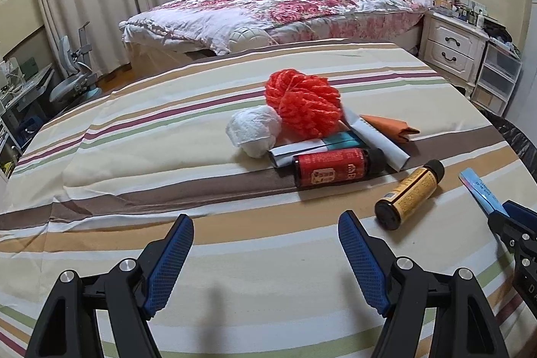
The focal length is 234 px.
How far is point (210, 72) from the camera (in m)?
0.336
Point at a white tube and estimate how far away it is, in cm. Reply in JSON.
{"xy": [377, 141], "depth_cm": 17.8}
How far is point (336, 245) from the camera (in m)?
0.141
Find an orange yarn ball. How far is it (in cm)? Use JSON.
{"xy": [303, 103], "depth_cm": 18.9}
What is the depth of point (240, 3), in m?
0.735
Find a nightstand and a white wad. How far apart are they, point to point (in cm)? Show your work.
Nightstand: at (452, 50), depth ≈ 116.8 cm
White wad: at (254, 130), depth ≈ 18.2 cm
Gap across the image ≈ 159.2 cm
Depth gap = 116.8 - 18.2 = 98.6 cm
Straight-line distance = √(gap across the image² + depth gap²) = √(159.2² + 98.6²) = 187.3 cm
